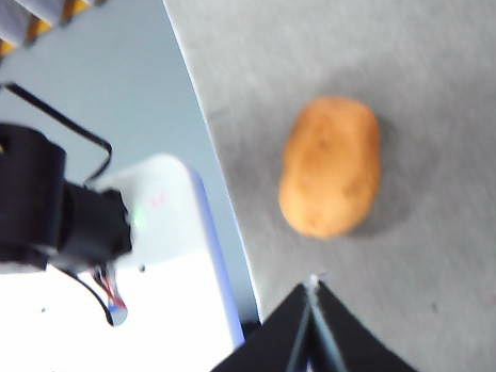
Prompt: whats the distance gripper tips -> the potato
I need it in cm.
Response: 15.6 cm

